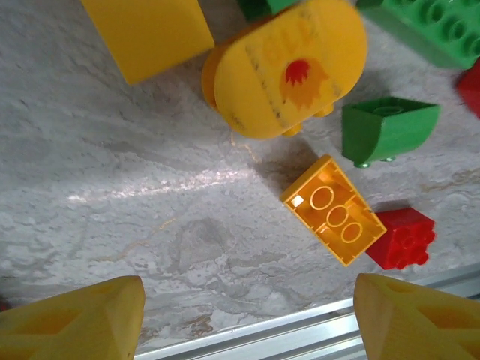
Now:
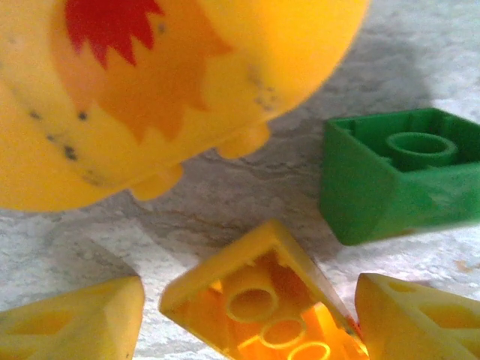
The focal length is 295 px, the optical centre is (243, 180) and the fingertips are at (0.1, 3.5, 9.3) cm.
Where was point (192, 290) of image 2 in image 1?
[294, 193]
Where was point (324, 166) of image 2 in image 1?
[343, 130]
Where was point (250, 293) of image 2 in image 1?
[321, 191]
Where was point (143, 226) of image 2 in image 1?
[256, 172]
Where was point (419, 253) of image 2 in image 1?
[398, 180]
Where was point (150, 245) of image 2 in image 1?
[259, 183]
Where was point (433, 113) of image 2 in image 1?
[391, 98]
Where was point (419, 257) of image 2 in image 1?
[398, 183]
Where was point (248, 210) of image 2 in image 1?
[308, 158]
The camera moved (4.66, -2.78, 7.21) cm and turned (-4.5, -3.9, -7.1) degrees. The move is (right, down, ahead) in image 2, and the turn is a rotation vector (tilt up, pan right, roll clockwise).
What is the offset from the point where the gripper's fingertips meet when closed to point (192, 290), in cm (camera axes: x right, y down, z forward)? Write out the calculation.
Match in image 1: (294, 193)
Lens distortion: small
Corrected for the turn = (294, 193) rotated by (4.5, 3.9, 7.1) degrees = (314, 177)
Shift in x = 314 − 192 = 122 px
Pixels from centre = 314 − 243 = 71 px
Depth = (focal length × move right − pixels from centre × move ahead) ÷ shift = (295 × 4.66 − 71 × 7.21) ÷ 122 = (1374.7 − 511.91) ÷ 122 = 862.79 ÷ 122 = 7.1 cm
Right of the camera = (x − centre x) × depth ÷ focal length = (192 − 243) × 7.1 ÷ 295 = -1.2 cm
Down from the camera = (y − centre y) × depth ÷ focal length = (290 − 180) × 7.1 ÷ 295 = 2.6 cm
From the fingertips = (right, down, depth) − fingertips = (-1.2, 2.6, 7.1) − (0.1, 3.5, 9.3) = (-1.3, -0.9, -2.2) cm
Between the fingers? maybe
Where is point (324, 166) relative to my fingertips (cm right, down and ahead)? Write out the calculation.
Match in image 1: (343, 130)
Lens distortion: small
Corrected for the turn = (343, 130) rotated by (4.5, 3.9, 7.1) degrees = (375, 119)
Shift in x = 375 − 324 = 51 px
Pixels from centre = 375 − 243 = 132 px
Depth = (focal length × move right − pixels from centre × move ahead) ÷ shift = (295 × 4.66 − 132 × 7.21) ÷ 51 = (1374.7 − 951.72) ÷ 51 = 422.98 ÷ 51 = 8.3 cm
Right of the camera = (x − centre x) × depth ÷ focal length = (324 − 243) × 8.3 ÷ 295 = 2.3 cm
Down from the camera = (y − centre y) × depth ÷ focal length = (166 − 180) × 8.3 ÷ 295 = -0.4 cm
From the fingertips = (right, down, depth) − fingertips = (2.3, -0.4, 8.3) − (0.1, 3.5, 9.3) = (2.2, -3.9, -1.0) cm
Between the fingers? no
